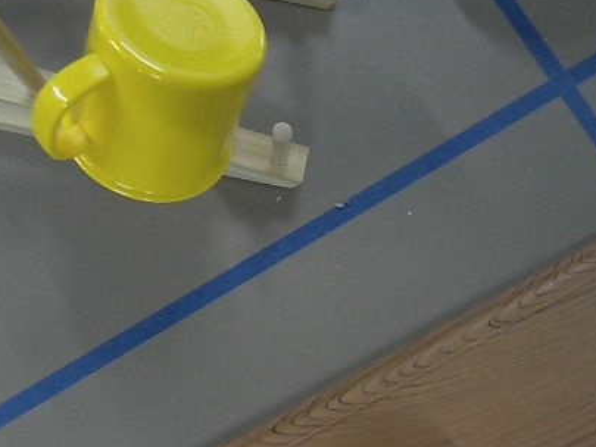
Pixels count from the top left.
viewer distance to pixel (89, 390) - 33 cm
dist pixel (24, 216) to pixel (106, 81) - 13 cm
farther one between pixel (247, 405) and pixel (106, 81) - pixel (247, 405)
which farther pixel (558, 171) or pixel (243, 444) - pixel (558, 171)
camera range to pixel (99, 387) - 33 cm
